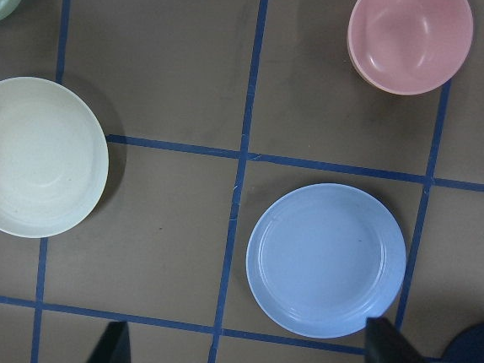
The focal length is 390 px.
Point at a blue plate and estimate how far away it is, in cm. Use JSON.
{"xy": [325, 257], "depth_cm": 51.8}
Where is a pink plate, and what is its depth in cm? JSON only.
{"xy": [410, 33], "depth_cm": 46.9}
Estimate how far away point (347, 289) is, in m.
0.522
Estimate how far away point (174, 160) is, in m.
0.511
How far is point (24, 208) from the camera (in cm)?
51.4
